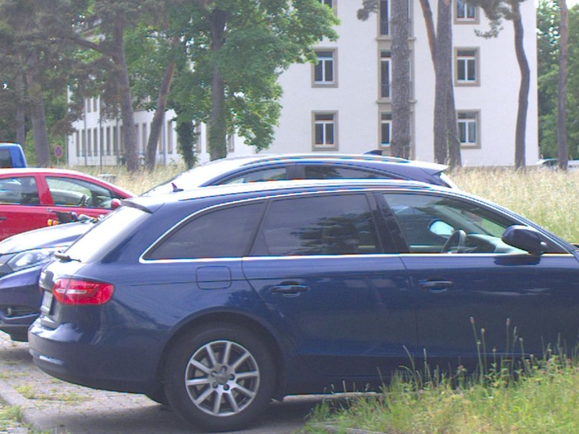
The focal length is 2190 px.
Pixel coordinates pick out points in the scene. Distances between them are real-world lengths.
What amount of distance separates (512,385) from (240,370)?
1.79 m

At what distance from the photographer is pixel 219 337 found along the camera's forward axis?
41.8 feet

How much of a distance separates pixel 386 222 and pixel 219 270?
3.41 feet

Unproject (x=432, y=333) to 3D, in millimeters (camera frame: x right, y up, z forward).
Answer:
(831, -680, 12902)

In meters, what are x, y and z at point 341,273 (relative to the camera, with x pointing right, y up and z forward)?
(0.31, -0.33, 12.86)

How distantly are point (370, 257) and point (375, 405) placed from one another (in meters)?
1.36

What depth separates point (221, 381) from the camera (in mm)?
12764

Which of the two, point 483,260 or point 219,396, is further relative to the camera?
point 483,260

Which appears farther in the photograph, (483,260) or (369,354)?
(483,260)

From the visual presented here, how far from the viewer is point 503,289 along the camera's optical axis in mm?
13015

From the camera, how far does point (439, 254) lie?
47.1ft

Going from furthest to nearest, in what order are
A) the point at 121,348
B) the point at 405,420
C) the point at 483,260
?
1. the point at 483,260
2. the point at 121,348
3. the point at 405,420

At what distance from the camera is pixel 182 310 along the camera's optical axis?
12.7m

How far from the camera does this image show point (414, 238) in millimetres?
13085

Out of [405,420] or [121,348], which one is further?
[121,348]

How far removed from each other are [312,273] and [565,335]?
5.11ft

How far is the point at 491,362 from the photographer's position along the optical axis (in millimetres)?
12916

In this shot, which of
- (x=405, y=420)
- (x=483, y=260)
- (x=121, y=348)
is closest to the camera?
(x=405, y=420)

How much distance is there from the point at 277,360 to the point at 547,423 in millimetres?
2086

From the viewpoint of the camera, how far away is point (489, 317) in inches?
510

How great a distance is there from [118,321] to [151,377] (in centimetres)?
37

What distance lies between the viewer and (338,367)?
1282 cm

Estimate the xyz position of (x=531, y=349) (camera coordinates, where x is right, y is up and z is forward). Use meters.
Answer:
(1.36, -0.74, 12.46)
